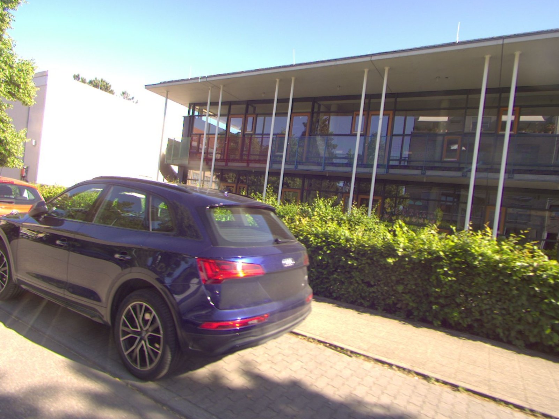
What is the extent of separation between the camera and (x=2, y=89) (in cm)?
1041

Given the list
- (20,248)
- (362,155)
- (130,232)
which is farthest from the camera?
(362,155)

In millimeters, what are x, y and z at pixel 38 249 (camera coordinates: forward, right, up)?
(3748, -2619, -417)

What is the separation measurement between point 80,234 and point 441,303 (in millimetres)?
4942

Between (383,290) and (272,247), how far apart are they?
3.30 m

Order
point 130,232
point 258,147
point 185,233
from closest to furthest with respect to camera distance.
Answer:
point 185,233
point 130,232
point 258,147

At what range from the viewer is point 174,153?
18575 millimetres

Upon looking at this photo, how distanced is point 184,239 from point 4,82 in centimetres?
1246

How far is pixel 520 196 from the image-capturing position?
13833 millimetres

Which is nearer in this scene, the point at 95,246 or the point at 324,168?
the point at 95,246

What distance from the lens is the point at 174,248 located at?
2854mm

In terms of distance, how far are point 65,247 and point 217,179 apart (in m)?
16.1

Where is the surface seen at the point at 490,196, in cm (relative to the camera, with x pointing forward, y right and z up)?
(1501, 919, 54)

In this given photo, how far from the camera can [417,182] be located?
13.9 m

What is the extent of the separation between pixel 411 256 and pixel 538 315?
1764 millimetres

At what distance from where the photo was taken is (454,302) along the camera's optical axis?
5149mm

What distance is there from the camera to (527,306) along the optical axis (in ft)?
15.3

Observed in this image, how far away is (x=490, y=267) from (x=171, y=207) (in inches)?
178

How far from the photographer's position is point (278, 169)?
623 inches

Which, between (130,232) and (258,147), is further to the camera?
(258,147)

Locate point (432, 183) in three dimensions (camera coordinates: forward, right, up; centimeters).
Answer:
(1360, 603, 97)

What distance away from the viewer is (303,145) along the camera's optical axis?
14573 millimetres

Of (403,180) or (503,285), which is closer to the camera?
(503,285)
